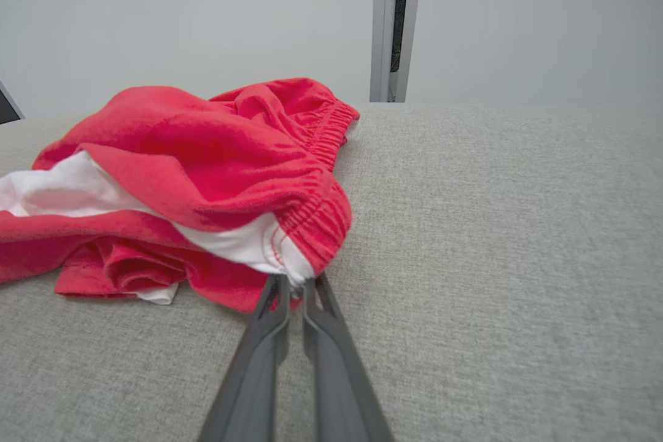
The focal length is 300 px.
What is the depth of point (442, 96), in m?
0.553
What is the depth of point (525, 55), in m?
0.476
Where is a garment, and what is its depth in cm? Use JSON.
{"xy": [203, 163], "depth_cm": 11.7}
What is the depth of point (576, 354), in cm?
10.7
